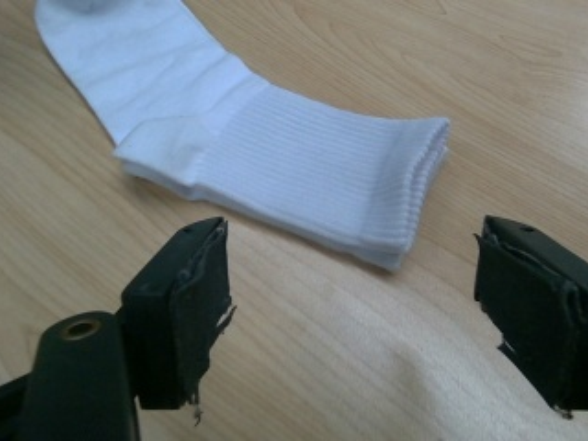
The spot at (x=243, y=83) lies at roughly 218 mm from the camera.
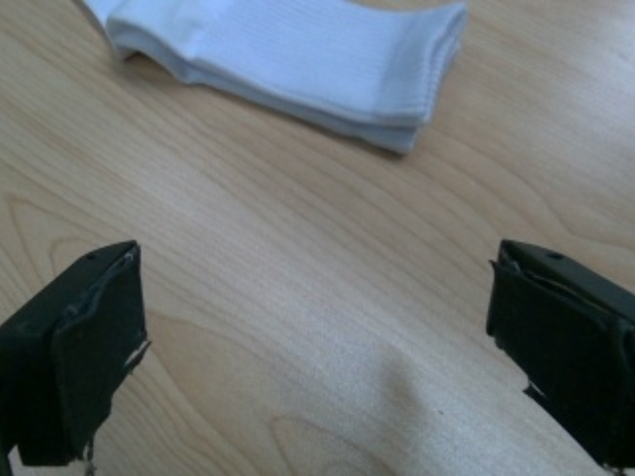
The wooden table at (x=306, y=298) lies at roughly 149 mm from the camera.
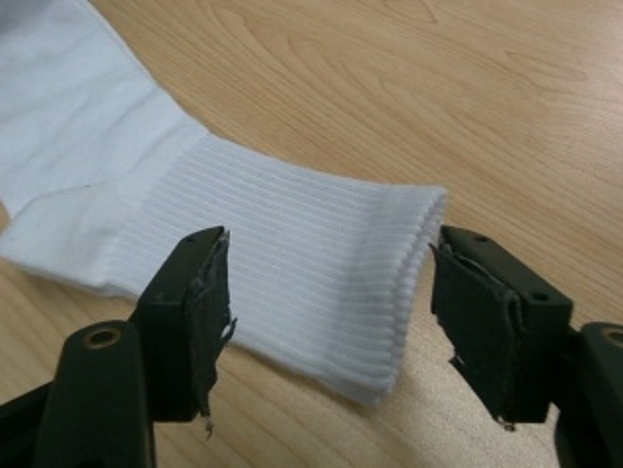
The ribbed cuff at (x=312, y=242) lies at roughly 149 mm from the camera.
